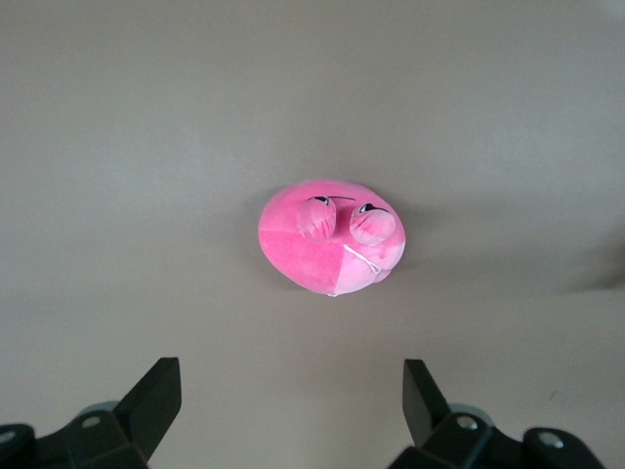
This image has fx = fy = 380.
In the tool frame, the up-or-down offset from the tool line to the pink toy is 1.9 in up.
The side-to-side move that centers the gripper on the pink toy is 0.9 in to the right.
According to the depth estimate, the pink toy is 15.2 in from the camera.
